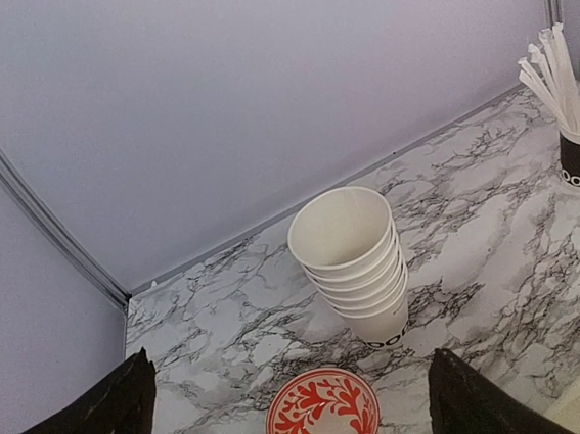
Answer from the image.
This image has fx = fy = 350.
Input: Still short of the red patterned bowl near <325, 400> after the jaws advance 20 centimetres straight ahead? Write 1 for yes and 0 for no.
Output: 0
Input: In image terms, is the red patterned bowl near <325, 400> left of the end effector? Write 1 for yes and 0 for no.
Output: 0
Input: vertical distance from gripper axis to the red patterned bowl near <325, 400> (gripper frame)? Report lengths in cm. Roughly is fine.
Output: 25 centimetres down
